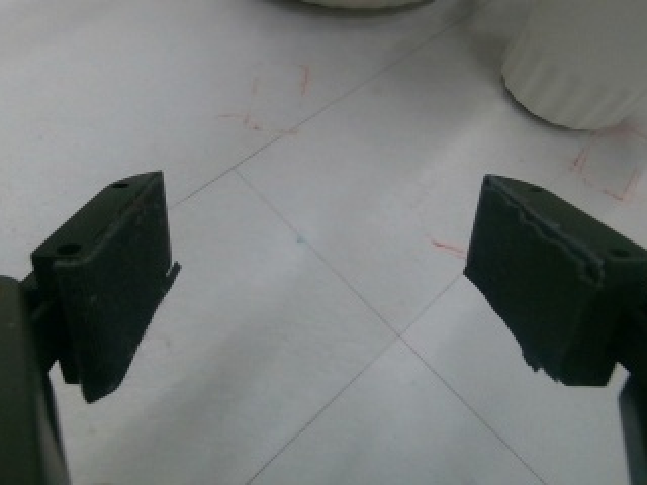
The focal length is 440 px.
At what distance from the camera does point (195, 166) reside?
0.576 ft

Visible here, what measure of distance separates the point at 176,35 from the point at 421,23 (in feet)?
0.41

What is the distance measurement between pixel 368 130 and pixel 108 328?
0.485ft

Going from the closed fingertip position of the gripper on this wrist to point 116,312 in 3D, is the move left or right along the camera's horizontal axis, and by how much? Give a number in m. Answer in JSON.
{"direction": "left", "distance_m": 0.036}

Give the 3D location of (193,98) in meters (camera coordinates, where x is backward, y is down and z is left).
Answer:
(-0.193, -0.065, 0.059)

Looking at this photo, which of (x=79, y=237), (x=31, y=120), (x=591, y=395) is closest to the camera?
(x=79, y=237)

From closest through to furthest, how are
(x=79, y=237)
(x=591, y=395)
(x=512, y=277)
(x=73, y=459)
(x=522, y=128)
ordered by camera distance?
(x=79, y=237) < (x=512, y=277) < (x=73, y=459) < (x=591, y=395) < (x=522, y=128)

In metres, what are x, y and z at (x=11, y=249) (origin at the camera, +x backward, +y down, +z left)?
(-0.149, 0.003, 0.112)

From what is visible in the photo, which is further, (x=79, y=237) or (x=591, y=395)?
(x=591, y=395)

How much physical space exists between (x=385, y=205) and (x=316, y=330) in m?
0.06

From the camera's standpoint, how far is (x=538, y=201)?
94 mm

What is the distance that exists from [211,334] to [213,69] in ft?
0.41

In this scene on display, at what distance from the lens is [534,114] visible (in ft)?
0.67

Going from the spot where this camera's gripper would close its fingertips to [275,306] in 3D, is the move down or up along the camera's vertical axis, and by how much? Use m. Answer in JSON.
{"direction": "down", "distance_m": 0.027}

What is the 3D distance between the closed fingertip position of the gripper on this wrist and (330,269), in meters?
0.06

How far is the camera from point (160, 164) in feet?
0.57

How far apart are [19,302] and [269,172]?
0.398ft

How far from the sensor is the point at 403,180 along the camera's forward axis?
0.608 feet

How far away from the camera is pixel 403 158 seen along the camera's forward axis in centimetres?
19.0

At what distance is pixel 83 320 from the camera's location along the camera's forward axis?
0.07 metres

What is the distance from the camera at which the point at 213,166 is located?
17.7cm

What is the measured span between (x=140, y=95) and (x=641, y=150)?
22.6 cm

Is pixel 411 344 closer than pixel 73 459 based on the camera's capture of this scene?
No

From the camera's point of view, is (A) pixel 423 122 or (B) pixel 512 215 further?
(A) pixel 423 122

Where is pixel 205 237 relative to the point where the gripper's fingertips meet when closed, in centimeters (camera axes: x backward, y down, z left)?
(-5.4, 0.3, 4.1)

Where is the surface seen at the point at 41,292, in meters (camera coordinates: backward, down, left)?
(-0.072, 0.009, 0.049)

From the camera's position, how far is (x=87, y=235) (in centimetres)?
7.6
